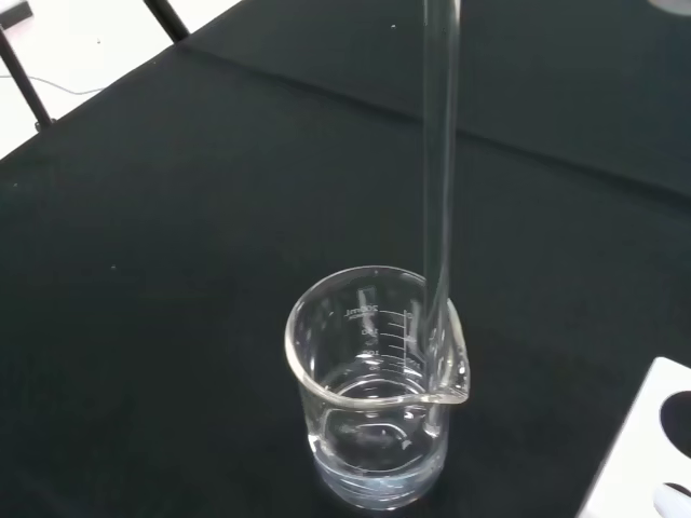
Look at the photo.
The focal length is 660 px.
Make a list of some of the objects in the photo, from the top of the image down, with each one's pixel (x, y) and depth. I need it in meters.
- clear glass beaker: [377, 395]; 0.315 m
- white rack with holes: [650, 452]; 0.225 m

